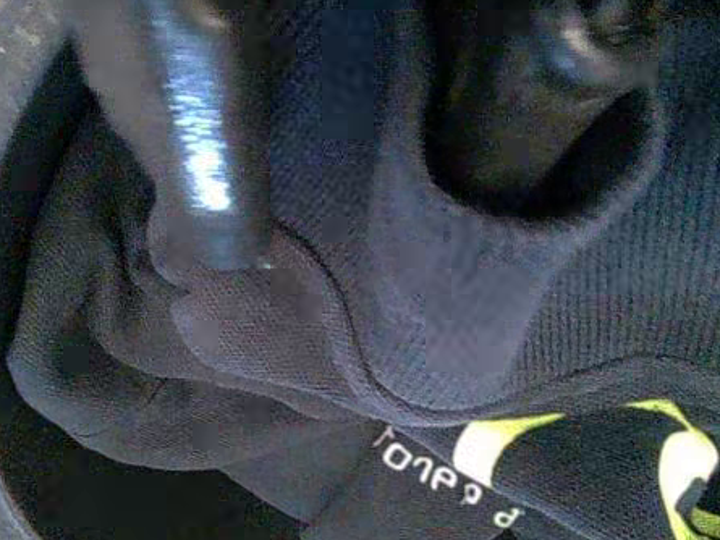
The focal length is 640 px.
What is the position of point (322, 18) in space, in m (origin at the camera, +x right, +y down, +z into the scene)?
(-0.004, -0.026, 0.067)

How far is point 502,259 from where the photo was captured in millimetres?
66

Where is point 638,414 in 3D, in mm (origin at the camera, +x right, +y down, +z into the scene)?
(44, 23, 105)

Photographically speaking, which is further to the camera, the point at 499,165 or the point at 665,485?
the point at 665,485

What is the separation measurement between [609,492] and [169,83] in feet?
0.290

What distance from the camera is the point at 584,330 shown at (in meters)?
0.084

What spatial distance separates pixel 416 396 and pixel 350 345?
1.2 centimetres

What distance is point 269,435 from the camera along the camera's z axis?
16.8 centimetres

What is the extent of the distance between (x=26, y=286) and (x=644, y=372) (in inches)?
4.34

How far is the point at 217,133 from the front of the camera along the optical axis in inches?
2.45

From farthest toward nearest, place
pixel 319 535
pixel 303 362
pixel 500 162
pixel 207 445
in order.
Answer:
pixel 319 535
pixel 207 445
pixel 303 362
pixel 500 162

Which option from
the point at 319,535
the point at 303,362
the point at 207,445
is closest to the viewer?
the point at 303,362

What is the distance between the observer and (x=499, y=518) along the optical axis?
0.200 meters

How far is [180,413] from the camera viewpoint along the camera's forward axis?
0.519 feet

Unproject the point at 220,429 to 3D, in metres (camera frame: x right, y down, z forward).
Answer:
(-0.036, 0.041, 0.165)

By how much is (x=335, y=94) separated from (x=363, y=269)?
0.020 m

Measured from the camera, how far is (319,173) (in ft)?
0.242

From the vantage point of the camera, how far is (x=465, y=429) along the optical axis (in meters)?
0.101

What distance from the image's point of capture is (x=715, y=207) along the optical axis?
0.249 feet

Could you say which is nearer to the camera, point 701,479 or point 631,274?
point 631,274

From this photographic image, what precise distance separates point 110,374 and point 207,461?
44 millimetres
